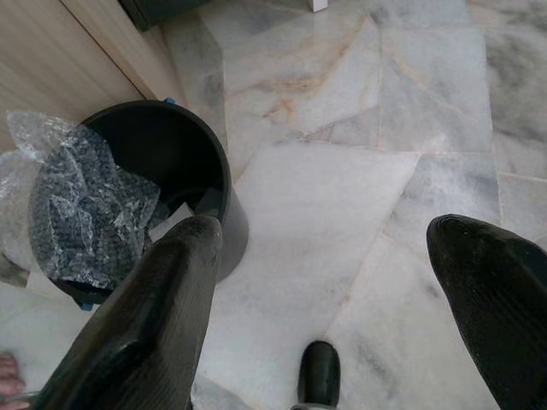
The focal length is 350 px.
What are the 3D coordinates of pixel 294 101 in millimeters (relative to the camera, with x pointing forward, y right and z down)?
(774, 52, -221)

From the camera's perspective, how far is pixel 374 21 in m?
0.795

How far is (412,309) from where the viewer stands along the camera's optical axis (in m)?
0.639

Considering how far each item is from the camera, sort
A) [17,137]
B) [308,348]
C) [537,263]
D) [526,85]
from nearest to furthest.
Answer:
1. [537,263]
2. [17,137]
3. [308,348]
4. [526,85]

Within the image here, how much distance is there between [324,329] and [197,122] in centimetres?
43.9

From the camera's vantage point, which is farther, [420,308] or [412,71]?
[412,71]

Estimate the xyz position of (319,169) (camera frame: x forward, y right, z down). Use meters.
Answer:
(0.726, 0.101, -0.064)

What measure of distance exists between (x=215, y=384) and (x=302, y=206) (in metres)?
0.376

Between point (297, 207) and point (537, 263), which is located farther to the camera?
point (297, 207)

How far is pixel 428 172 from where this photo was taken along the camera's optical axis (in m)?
0.700

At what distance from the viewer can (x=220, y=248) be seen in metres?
0.100

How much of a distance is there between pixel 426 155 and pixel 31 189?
2.257 ft

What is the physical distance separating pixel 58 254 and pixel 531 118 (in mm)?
876

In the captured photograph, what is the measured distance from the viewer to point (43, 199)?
1.485ft

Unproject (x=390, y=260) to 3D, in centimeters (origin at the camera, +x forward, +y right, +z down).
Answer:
(66.5, 23.0, 11.6)

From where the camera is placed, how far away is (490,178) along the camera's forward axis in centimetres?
68.4

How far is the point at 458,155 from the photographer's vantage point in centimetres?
70.1

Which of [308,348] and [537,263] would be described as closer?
[537,263]

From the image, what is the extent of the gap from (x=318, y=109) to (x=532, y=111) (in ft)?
1.433

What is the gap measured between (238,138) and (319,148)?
18.0cm

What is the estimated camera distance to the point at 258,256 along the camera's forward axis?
2.261ft

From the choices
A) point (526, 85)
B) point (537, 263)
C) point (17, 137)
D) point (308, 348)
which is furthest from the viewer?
point (526, 85)

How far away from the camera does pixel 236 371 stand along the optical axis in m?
0.639
